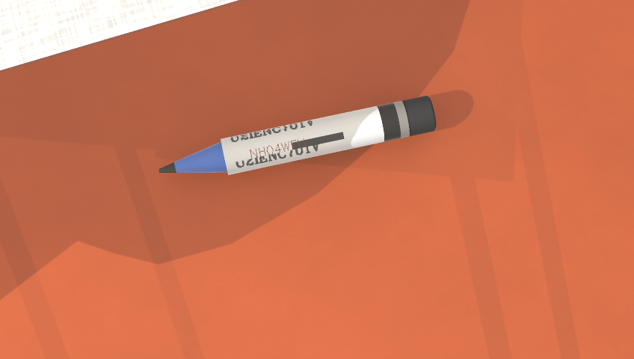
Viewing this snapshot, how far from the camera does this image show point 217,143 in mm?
564

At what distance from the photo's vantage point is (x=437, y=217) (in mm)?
567

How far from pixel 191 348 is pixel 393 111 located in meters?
0.141

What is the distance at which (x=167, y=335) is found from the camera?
55.2 cm

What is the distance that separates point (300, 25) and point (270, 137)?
0.066 m

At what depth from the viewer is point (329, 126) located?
22.11 inches

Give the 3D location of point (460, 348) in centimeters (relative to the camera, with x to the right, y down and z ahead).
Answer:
(6.4, 7.6, 55.1)

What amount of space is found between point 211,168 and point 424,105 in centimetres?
10.2

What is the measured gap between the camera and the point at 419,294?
55.7cm

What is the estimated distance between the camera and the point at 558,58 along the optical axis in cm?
58.9

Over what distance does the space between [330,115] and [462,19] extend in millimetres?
81

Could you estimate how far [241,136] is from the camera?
22.16 inches

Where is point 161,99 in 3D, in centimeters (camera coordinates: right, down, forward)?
(-7.4, -3.8, 58.3)

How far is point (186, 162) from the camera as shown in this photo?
0.562 metres

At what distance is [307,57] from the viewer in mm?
589

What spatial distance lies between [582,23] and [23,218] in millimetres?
282

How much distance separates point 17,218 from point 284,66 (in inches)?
5.66

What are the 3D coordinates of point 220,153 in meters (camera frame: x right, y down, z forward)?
(-0.044, -0.012, 0.559)
